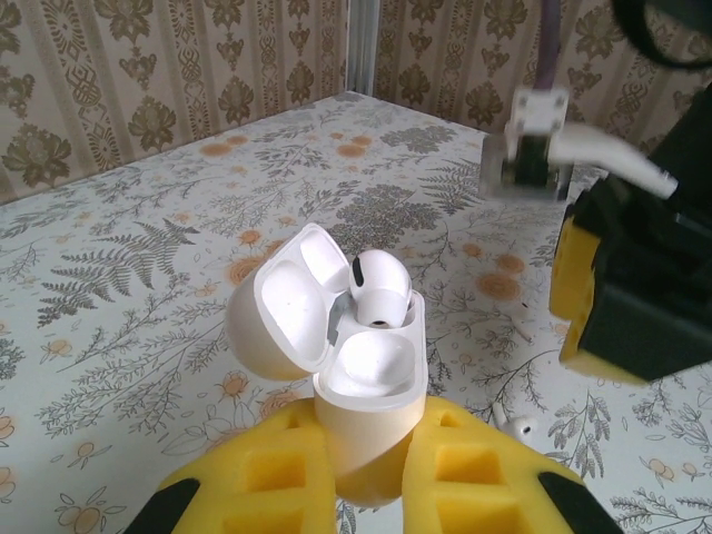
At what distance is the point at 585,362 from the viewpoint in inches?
8.08

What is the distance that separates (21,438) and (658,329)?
1.125ft

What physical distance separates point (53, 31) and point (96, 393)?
0.40m

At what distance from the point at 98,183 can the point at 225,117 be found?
23.7 centimetres

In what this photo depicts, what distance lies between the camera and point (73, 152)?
1.682 feet

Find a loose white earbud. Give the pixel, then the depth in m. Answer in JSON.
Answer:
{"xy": [520, 425], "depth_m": 0.279}

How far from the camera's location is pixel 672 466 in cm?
26.8

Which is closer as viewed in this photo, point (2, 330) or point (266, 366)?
point (266, 366)

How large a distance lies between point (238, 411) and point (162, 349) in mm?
80

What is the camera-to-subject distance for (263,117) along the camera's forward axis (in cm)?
72.4

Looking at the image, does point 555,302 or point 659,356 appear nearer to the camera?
point 659,356

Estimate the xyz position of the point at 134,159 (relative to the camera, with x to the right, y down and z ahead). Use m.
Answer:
(-0.302, -0.144, 0.575)

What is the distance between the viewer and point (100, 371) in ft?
0.97

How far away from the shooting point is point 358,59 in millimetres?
822

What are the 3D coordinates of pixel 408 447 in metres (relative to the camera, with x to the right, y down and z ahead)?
(0.009, 0.032, 0.076)

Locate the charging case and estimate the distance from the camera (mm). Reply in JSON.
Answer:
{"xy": [367, 379], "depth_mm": 83}

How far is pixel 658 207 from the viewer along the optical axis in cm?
17.1

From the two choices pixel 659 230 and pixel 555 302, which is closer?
pixel 659 230

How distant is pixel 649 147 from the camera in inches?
24.30
